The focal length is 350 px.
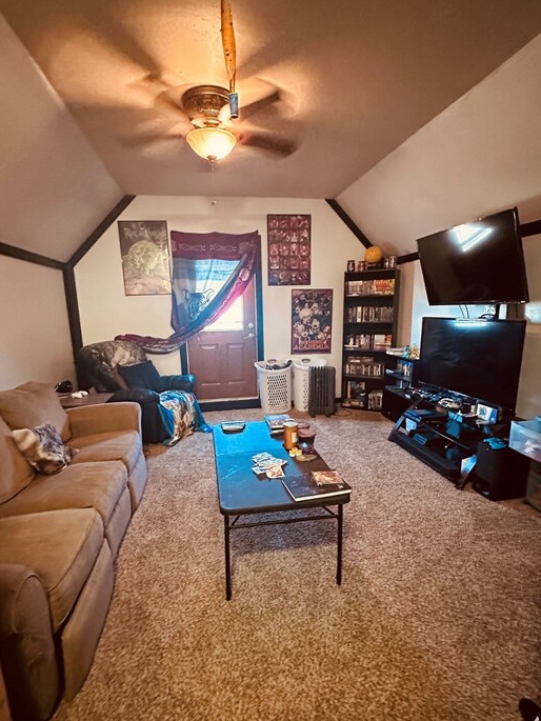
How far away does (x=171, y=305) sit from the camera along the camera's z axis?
436 centimetres

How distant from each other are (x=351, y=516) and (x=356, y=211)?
363cm

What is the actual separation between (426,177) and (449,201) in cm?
29

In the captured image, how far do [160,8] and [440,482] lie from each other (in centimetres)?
331

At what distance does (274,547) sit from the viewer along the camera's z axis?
197 centimetres

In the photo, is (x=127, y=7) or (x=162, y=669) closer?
(x=162, y=669)

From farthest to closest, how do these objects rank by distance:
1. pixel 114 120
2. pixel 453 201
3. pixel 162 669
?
1. pixel 453 201
2. pixel 114 120
3. pixel 162 669

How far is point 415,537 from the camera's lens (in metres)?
2.06

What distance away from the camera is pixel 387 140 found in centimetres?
304

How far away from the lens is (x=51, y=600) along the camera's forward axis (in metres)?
1.13

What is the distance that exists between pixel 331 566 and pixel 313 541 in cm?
22

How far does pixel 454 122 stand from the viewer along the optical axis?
2611 mm

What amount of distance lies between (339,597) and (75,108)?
3.31 m

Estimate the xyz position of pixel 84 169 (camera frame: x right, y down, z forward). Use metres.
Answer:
(-1.59, -1.60, 3.02)

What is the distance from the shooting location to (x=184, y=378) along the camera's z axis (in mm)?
4067

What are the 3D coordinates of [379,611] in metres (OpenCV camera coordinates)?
(0.50, 1.17, 1.55)

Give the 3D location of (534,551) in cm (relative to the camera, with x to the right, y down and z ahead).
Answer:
(149, 109, 196)

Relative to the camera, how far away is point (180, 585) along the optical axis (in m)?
1.69

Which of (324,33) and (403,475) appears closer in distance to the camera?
(324,33)

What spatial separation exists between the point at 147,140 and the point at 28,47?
40.8 inches

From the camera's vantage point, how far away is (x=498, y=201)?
9.55ft

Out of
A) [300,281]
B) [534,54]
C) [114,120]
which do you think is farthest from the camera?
[300,281]
